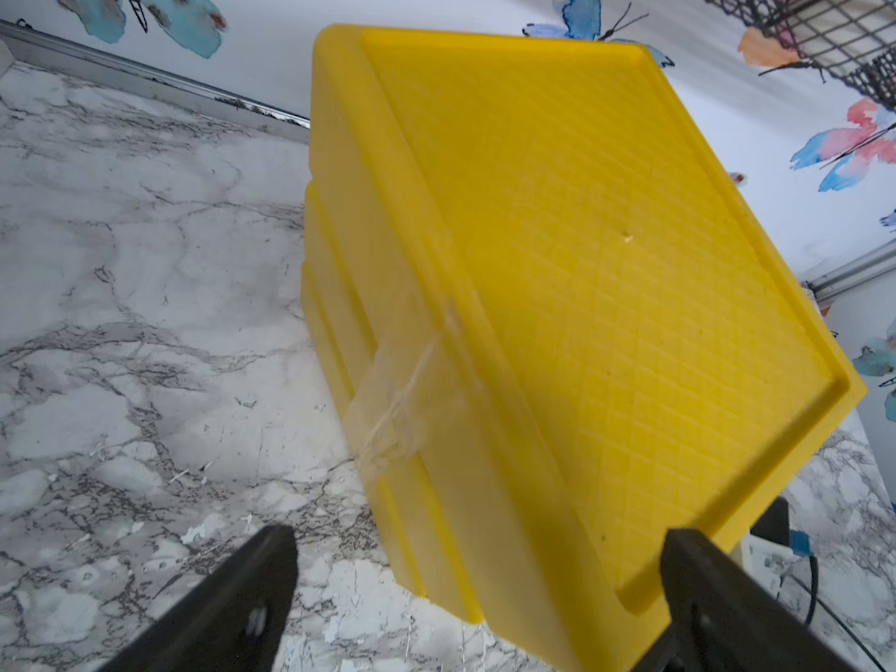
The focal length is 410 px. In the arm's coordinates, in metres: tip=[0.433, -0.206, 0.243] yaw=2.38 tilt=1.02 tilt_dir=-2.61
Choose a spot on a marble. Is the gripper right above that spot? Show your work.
Marble: pixel (109, 419)
Spot straight below the gripper: (339, 550)
Offset right in the picture ≈ -0.150 m
Offset up in the picture ≈ 0.067 m
Picture right, in the arm's axes = (cos(yaw), sin(yaw)) = (cos(2.38), sin(2.38)) = (-0.724, 0.690)
Picture up, in the arm's axes = (-sin(yaw), cos(yaw)) = (-0.690, -0.724)
Move = offset right * picture right + offset up * picture up = -0.150 * (-0.724, 0.690) + 0.067 * (-0.690, -0.724) = (0.062, -0.152) m
New position = tip + move = (0.433, -0.206) + (0.062, -0.152) = (0.495, -0.358) m
Length of the move = sqrt(0.062^2 + (-0.152)^2) = 0.164 m
Lined up (within 0.02 m)? 0.164 >= 0.02, so no
